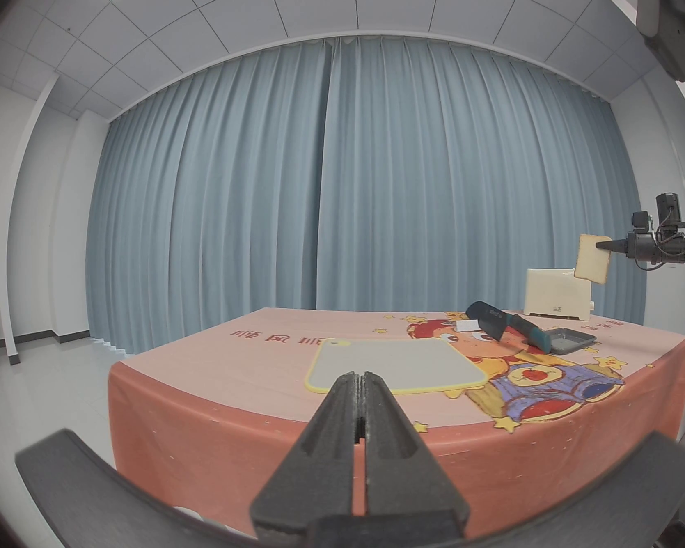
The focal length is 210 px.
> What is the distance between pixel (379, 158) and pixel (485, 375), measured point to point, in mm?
1276 mm.
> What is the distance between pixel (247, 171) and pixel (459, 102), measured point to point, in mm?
1584 mm.
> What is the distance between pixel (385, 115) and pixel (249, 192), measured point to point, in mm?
1030 mm.
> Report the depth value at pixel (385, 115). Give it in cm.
117.4 cm.
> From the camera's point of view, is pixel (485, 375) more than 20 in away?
No.
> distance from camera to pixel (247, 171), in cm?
130.2 cm.
